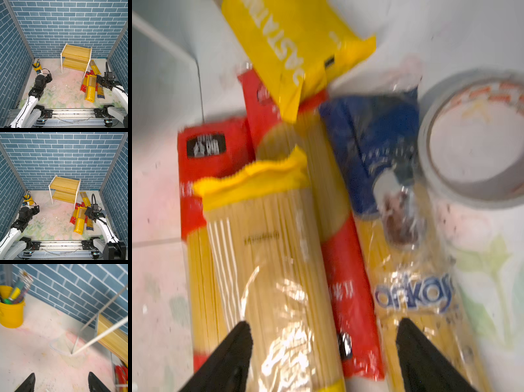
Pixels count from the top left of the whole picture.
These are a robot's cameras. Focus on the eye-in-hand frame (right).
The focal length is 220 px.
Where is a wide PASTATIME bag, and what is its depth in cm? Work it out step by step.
Position in the image: (270, 244)
Edges: (218, 286), (324, 267)
Size in pixels = sqrt((324 - 218)^2 + (286 - 267)^2) = 108 px
True size: about 8.0 cm
Distance = focal length * true size / size in pixels = 220 * 8.0 / 108 = 16.3 cm
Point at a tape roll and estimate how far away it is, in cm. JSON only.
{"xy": [490, 199], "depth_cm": 15.7}
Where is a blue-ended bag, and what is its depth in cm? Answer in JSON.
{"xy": [375, 142], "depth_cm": 16.5}
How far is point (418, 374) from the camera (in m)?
0.073
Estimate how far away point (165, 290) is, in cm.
28.2
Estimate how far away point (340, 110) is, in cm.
17.9
